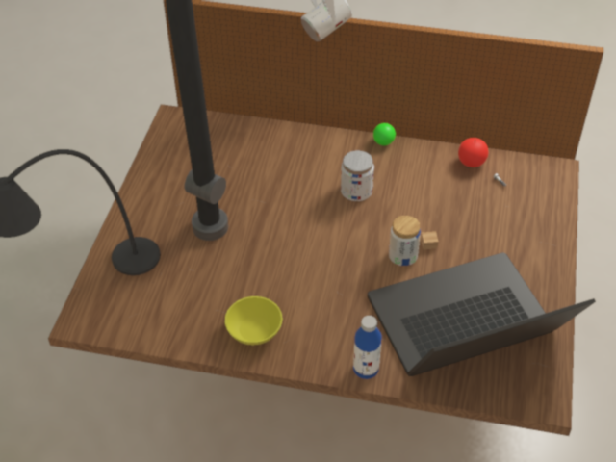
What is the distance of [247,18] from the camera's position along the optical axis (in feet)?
8.25

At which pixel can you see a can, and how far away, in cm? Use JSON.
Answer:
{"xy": [322, 20], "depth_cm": 236.4}

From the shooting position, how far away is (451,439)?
2597 mm

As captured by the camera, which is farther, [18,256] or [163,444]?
[18,256]

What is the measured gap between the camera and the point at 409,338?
6.751ft

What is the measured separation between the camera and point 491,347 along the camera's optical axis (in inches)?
78.92

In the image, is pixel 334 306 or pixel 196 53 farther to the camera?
pixel 334 306

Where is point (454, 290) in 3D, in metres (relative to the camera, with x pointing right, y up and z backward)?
(0.327, -0.132, -2.146)

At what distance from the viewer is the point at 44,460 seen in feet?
8.41

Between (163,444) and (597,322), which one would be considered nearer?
(163,444)

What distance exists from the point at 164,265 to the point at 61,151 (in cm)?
43.3

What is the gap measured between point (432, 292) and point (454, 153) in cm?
47.3

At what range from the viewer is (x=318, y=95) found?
8.715 ft

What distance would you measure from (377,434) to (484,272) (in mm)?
661

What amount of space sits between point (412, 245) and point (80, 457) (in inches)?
43.14

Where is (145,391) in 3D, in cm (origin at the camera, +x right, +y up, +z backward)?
(-45.6, -45.0, -270.6)

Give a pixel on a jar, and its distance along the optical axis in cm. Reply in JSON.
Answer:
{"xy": [357, 176], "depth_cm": 228.4}

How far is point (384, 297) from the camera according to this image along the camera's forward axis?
6.996 feet

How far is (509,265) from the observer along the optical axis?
219.4 cm
